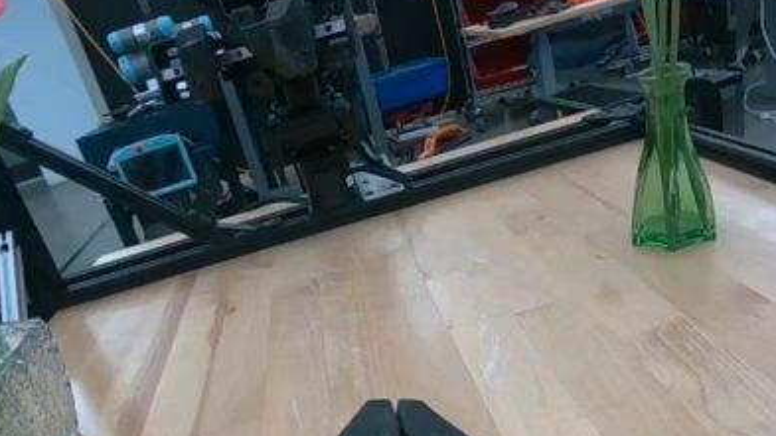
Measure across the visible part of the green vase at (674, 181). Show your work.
True span ≈ 13.0 cm
Endpoints: (674, 66), (674, 249)
Span in the image = 249 - 66 = 183 px
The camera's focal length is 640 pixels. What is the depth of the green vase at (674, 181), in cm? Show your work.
Depth = focal length * true span / span in the image = 640 * 13.0 / 183 = 45.5 cm
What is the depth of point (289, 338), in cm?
52.7
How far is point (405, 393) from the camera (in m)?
0.41
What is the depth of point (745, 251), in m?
0.45
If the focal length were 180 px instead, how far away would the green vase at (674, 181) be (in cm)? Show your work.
Depth = focal length * true span / span in the image = 180 * 13.0 / 183 = 12.8 cm
